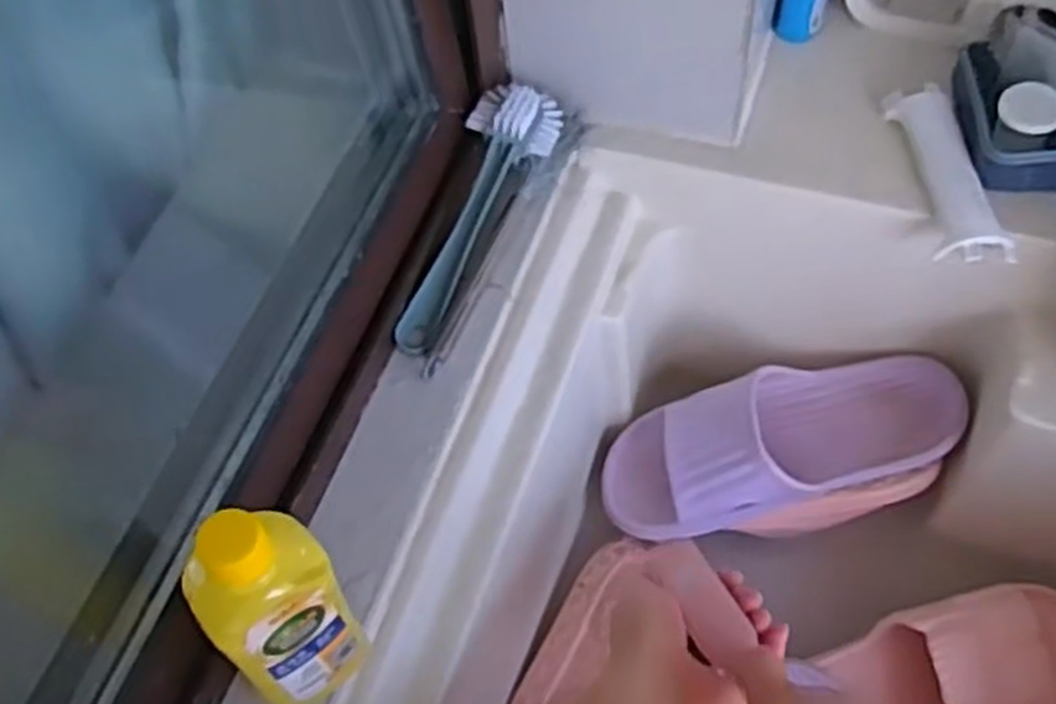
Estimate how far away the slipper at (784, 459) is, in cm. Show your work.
Edges: (604, 464), (966, 433)
Physical size across the view ≈ 26.6 cm
Size in pixels = sqrt((966 - 604)^2 + (464 - 433)^2) = 363 px
Focal length ≈ 980 px
Depth = focal length * physical size / size in pixels = 980 * 26.6 / 363 = 71.8 cm
